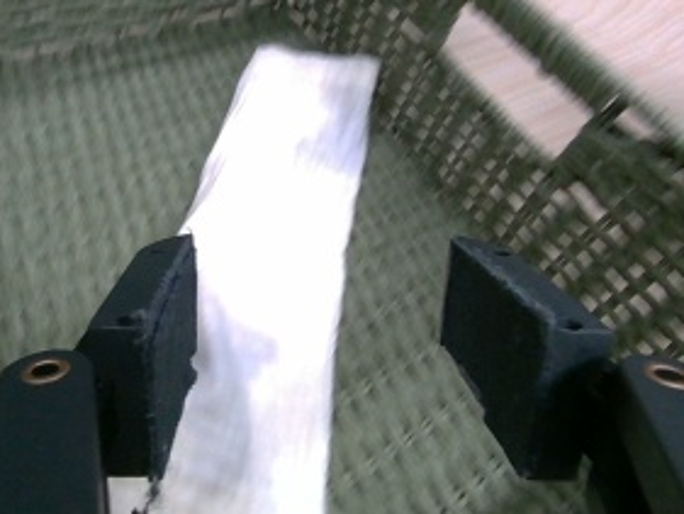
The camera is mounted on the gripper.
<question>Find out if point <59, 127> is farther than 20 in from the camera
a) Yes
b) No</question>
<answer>b</answer>
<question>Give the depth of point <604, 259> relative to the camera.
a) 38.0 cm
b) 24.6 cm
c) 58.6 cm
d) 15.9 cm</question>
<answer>b</answer>
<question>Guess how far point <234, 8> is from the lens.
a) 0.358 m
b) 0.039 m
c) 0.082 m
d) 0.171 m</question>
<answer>a</answer>
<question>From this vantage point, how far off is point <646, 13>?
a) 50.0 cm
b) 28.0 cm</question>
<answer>a</answer>
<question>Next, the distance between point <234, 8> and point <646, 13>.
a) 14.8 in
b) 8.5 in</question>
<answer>a</answer>
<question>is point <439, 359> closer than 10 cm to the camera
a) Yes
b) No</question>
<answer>b</answer>
